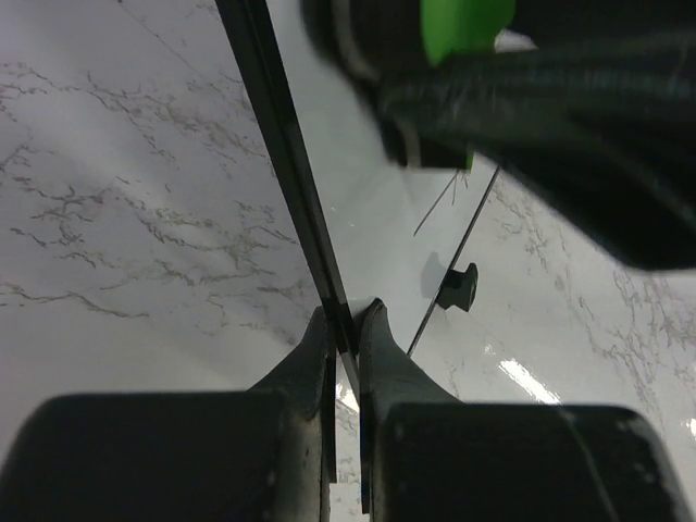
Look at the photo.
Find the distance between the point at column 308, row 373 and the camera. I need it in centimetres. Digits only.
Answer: 9.1
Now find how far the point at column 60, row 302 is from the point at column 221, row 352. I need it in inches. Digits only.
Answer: 2.6
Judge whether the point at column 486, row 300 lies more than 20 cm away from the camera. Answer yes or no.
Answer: yes
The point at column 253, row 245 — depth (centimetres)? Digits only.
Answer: 20.9
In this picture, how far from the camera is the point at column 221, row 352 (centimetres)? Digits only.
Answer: 19.1
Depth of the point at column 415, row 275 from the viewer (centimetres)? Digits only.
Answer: 18.9
